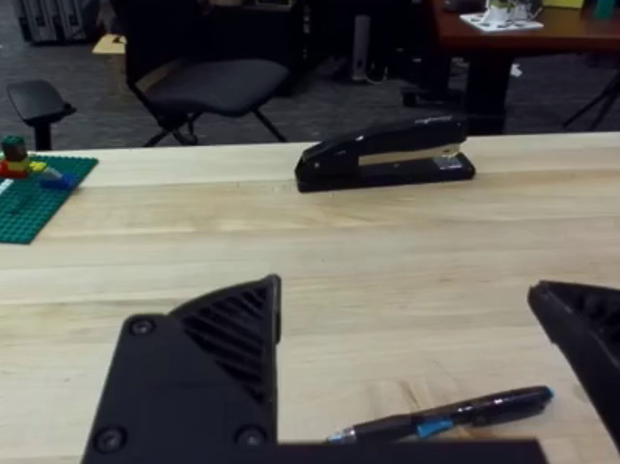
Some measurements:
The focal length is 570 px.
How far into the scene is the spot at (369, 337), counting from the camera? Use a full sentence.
The distance from the camera to the spot at (369, 337) is 39cm.

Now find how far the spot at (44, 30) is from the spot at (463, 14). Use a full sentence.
Going straight from the spot at (463, 14) to the spot at (44, 30) covers 263cm.

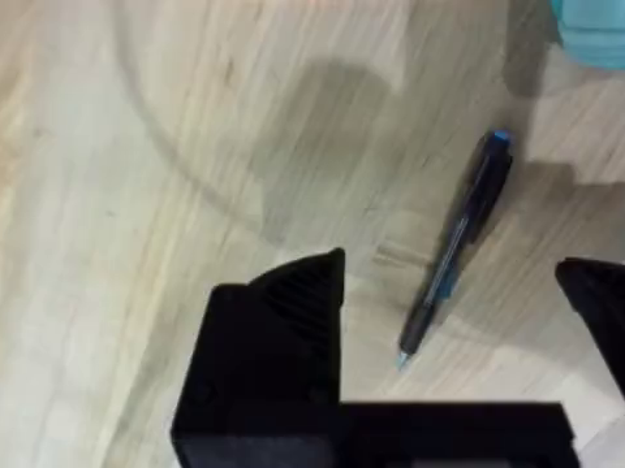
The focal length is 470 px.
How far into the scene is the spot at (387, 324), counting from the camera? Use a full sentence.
The distance from the camera to the spot at (387, 324) is 27cm.

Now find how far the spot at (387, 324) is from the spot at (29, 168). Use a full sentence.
Going straight from the spot at (29, 168) to the spot at (387, 324) covers 21cm.

